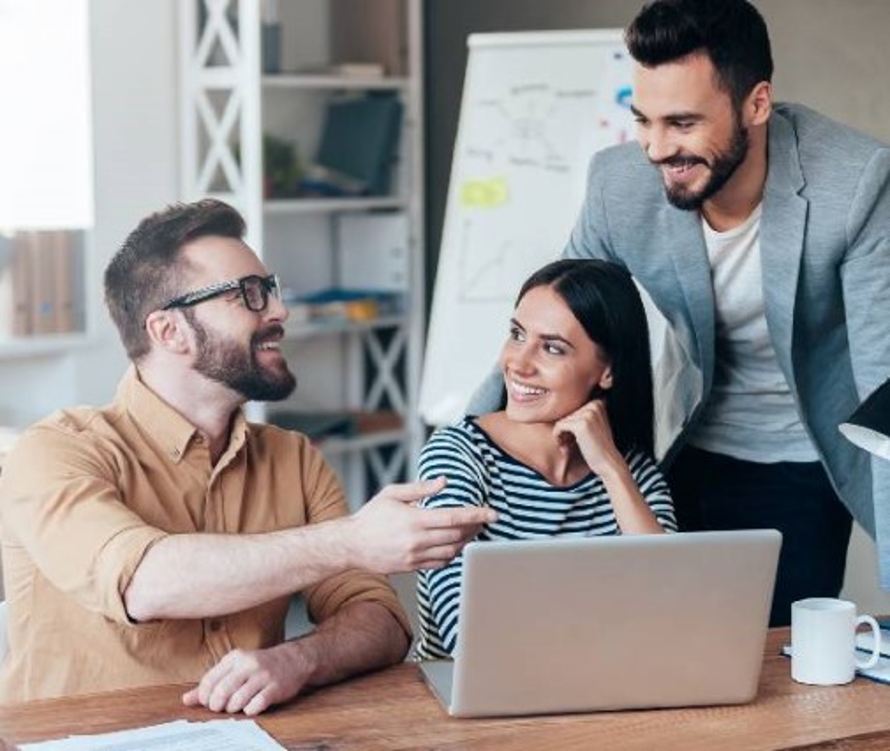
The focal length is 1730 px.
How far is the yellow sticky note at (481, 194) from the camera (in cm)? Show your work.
Opposite edges: (459, 196), (508, 191)
True size ≈ 13.9 cm
Size in pixels = sqrt((508 - 459)^2 + (196 - 191)^2) = 49 px
Depth = focal length * true size / size in pixels = 1730 * 13.9 / 49 = 490.8 cm
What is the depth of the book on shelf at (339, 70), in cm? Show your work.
Opposite edges: (293, 71), (385, 71)
True size ≈ 29.5 cm
Size in pixels = 385 - 293 = 92 px
Depth = focal length * true size / size in pixels = 1730 * 29.5 / 92 = 554.7 cm
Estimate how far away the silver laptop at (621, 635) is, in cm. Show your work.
Opposite edges: (420, 664), (764, 648)
True size ≈ 36.9 cm
Size in pixels = sqrt((764 - 420)^2 + (664 - 648)^2) = 344 px
Depth = focal length * true size / size in pixels = 1730 * 36.9 / 344 = 185.6 cm
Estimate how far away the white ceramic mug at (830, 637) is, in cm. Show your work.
Opposite edges: (790, 641), (881, 641)
True size ≈ 10.6 cm
Size in pixels = 881 - 790 = 91 px
Depth = focal length * true size / size in pixels = 1730 * 10.6 / 91 = 201.5 cm
